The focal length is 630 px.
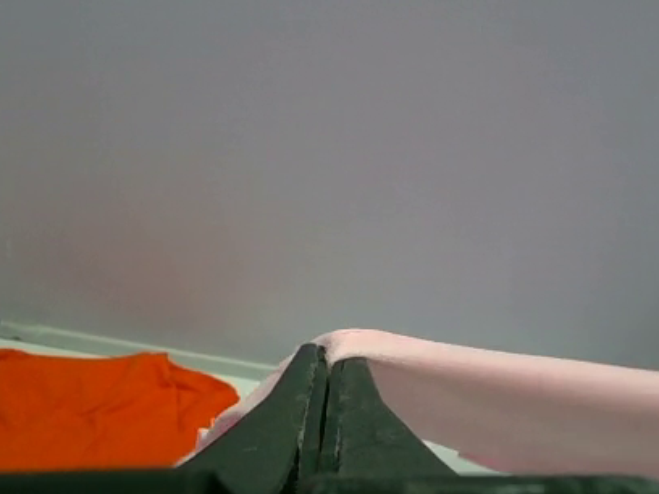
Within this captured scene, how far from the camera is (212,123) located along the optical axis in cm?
69.6

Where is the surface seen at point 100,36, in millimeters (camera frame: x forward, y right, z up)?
(644, -224, 207)

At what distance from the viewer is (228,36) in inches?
25.46

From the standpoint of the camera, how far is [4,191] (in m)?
0.735

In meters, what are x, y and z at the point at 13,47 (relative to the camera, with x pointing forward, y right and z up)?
(0.649, -0.311, 0.196)

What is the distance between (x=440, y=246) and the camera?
31.17 inches

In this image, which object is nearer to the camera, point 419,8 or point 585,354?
point 419,8

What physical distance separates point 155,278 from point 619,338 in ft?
2.135

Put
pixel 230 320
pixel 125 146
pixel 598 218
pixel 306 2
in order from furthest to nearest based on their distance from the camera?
pixel 230 320, pixel 598 218, pixel 125 146, pixel 306 2

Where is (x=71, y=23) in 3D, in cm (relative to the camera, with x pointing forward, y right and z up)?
(63.7, -24.9, 21.6)

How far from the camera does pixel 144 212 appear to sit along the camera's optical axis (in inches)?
29.74

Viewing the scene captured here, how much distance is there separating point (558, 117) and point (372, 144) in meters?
0.209

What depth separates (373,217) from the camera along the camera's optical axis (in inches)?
30.13

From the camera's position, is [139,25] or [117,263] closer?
[139,25]

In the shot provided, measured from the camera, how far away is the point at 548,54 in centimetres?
66.0

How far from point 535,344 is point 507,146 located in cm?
32.1

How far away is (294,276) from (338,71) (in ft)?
0.879

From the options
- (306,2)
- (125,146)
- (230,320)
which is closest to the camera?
(306,2)

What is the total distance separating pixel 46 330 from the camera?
84.1 centimetres

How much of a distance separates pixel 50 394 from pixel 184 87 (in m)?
0.369

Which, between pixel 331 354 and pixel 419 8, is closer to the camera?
pixel 331 354

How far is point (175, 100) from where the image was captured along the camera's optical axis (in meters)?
0.682
